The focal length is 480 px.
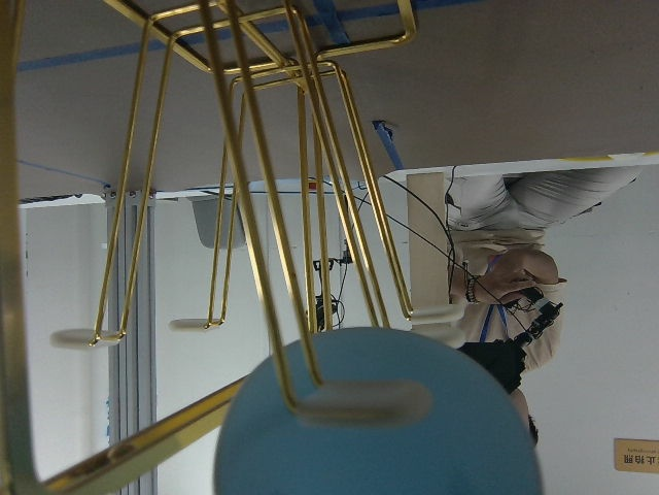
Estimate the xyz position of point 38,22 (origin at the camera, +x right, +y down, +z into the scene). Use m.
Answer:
(-0.146, -0.114, 0.239)

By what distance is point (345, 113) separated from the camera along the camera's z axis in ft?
1.288

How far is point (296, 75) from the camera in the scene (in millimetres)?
276

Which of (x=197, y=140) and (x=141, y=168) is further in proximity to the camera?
(x=141, y=168)

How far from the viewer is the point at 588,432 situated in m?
2.262

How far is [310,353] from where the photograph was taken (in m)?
0.142

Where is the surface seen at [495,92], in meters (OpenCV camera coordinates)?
(0.123, -0.116, 0.354)

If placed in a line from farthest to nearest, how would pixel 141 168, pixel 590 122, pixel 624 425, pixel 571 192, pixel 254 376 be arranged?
pixel 624 425
pixel 571 192
pixel 141 168
pixel 590 122
pixel 254 376

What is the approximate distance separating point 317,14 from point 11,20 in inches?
6.30

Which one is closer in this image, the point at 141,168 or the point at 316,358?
the point at 316,358

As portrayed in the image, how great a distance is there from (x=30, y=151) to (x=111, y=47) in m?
0.276

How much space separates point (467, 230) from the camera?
1.565 metres

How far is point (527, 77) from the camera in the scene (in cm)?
32.9

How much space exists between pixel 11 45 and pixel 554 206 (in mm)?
1574

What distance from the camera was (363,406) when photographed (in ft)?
0.434

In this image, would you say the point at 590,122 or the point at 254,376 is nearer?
the point at 254,376

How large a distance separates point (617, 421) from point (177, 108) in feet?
8.328

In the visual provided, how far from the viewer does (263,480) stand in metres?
0.131

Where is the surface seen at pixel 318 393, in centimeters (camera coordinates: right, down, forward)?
(-0.3, 4.1, 13.6)

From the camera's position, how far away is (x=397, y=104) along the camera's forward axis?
1.228 ft

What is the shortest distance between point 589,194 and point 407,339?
4.777 feet

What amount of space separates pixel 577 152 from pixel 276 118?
367 mm

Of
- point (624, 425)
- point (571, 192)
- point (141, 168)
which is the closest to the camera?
point (141, 168)
